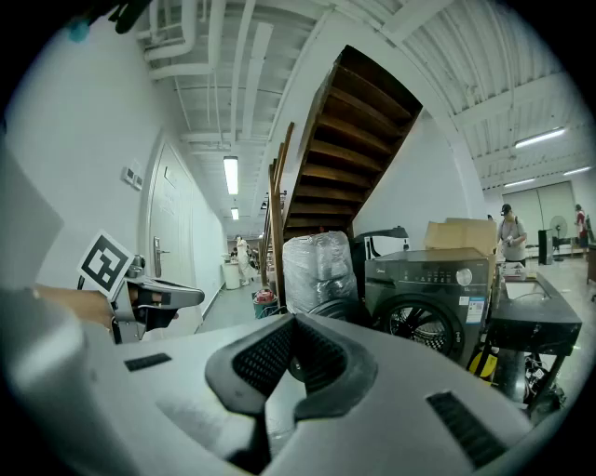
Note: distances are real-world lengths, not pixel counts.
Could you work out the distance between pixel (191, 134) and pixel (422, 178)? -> ~2.71m
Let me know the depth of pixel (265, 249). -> ~3.17m
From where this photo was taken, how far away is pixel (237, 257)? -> ~4.00m
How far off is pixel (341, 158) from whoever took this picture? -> ~1.40m
